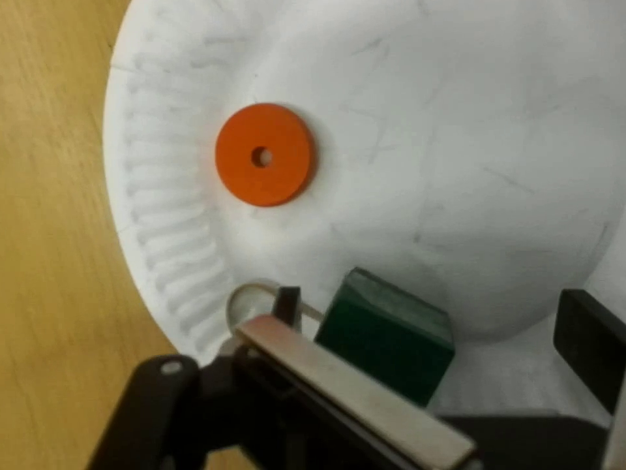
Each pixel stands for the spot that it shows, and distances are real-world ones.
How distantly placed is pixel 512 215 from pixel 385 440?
120mm

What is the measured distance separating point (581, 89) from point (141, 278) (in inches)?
7.05

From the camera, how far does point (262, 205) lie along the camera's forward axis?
0.611 ft

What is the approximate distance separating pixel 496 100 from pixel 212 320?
0.451ft

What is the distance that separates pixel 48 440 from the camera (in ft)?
0.75

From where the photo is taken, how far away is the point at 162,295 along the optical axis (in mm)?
195

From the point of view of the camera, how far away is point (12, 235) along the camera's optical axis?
21.8 cm

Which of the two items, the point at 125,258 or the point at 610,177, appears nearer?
the point at 610,177

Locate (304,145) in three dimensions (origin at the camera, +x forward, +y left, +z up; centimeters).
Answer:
(18.0, 0.3, 3.3)

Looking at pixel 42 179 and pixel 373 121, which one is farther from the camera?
pixel 42 179

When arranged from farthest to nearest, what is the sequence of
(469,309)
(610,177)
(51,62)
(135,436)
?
(51,62), (469,309), (610,177), (135,436)

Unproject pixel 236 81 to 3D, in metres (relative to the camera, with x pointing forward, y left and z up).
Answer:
(0.186, 0.029, 0.059)

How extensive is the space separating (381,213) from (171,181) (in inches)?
3.34

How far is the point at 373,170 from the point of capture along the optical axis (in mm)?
180

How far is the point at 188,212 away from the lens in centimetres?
19.6

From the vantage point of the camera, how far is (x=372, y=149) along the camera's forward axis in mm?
179

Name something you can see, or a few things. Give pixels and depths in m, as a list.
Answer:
- plate (507, 130): 0.169 m
- orange disc (283, 146): 0.181 m
- green block (383, 343): 0.150 m

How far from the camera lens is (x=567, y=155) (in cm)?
16.4
